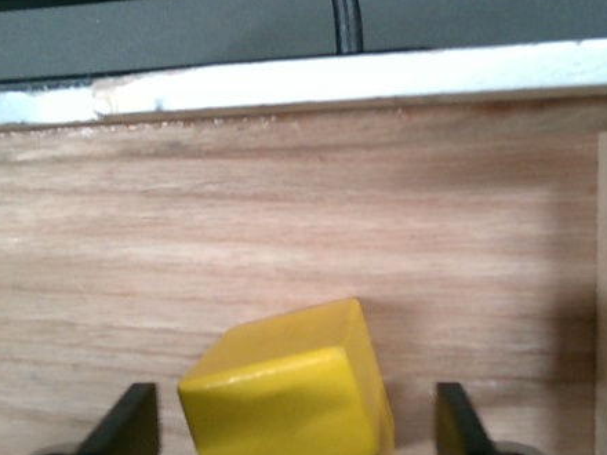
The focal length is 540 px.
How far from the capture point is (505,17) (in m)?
0.251

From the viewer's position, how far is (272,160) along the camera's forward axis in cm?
18.5

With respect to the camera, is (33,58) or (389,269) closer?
(389,269)

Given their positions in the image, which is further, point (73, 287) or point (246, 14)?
point (246, 14)

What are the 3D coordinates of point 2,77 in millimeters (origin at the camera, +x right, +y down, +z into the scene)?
(-163, -81, 290)

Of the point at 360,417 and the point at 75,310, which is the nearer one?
the point at 360,417

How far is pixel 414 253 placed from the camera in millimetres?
185

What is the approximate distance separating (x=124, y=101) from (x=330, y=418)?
97 millimetres

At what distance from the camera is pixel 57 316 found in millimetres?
206

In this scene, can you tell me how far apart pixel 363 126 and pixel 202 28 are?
151 millimetres

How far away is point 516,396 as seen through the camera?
0.189 meters

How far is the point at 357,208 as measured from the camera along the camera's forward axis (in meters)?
0.185

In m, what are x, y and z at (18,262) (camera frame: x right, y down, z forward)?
(-0.107, 0.013, 0.204)

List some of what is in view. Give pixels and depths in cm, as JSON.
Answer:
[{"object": "drawer floor", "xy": [291, 232], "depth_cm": 18.9}]

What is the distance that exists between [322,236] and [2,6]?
0.124 m

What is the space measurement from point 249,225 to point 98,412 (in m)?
0.098

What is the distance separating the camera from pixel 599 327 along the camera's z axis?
0.181 meters

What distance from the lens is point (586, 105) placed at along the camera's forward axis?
0.477 ft
